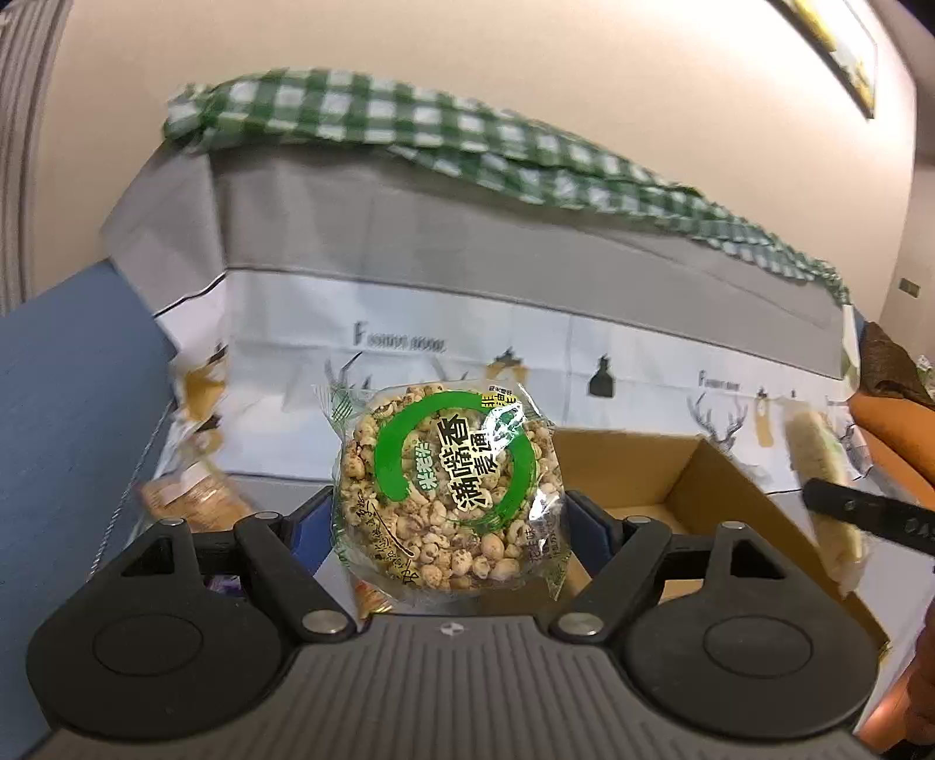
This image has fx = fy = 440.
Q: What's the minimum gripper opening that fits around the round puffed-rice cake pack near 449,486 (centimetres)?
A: Roughly 7.0 cm.
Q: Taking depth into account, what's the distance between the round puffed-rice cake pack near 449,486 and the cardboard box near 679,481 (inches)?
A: Around 17.9 in.
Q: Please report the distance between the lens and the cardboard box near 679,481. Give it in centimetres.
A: Roughly 47.8 cm from the viewpoint.
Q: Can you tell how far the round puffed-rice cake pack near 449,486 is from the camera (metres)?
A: Roughly 0.129 m from the viewpoint.
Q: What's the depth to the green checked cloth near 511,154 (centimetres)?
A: Looks like 53.5 cm.
